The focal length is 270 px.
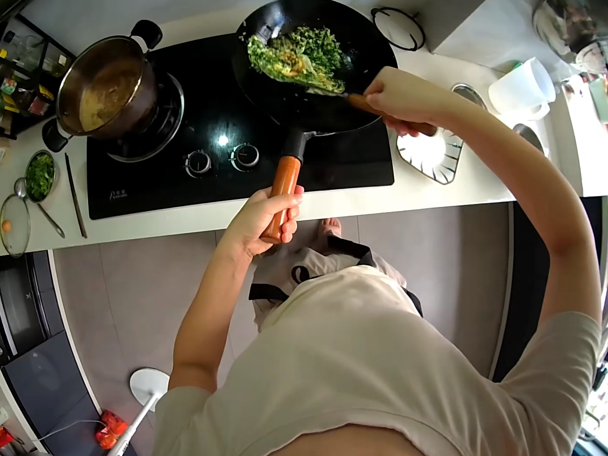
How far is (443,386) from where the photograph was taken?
0.540 feet

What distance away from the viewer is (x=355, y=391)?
0.572 ft

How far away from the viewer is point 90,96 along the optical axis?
39.9 centimetres

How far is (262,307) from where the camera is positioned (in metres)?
0.49

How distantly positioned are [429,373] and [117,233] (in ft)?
2.18

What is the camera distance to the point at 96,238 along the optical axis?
532 mm

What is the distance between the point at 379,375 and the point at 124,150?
588 millimetres

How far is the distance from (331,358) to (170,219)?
0.46 metres

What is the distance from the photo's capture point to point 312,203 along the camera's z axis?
602 mm

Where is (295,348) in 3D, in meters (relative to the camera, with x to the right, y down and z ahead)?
(-0.005, 0.112, 0.235)

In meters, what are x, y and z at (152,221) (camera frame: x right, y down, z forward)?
(-0.336, -0.017, 0.538)

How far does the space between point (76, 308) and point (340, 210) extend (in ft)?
5.70

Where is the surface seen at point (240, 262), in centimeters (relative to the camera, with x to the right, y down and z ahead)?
(-8.7, 4.7, 36.2)

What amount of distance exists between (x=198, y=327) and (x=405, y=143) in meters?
0.59

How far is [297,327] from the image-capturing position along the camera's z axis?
274 millimetres

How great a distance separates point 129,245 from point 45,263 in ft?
2.13

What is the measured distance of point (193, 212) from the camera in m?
0.54

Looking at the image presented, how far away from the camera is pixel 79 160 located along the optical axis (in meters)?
0.51
